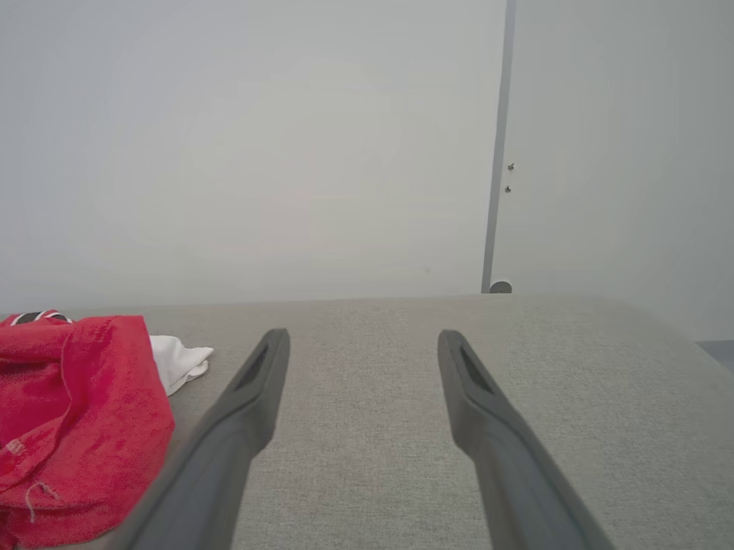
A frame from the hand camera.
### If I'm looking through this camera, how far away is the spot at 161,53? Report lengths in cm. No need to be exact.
55

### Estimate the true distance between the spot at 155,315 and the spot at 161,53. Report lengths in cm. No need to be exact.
38

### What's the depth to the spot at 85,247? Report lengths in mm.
656

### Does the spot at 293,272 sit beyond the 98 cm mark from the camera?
No

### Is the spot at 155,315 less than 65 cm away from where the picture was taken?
Yes

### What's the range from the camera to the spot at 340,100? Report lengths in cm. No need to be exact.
57

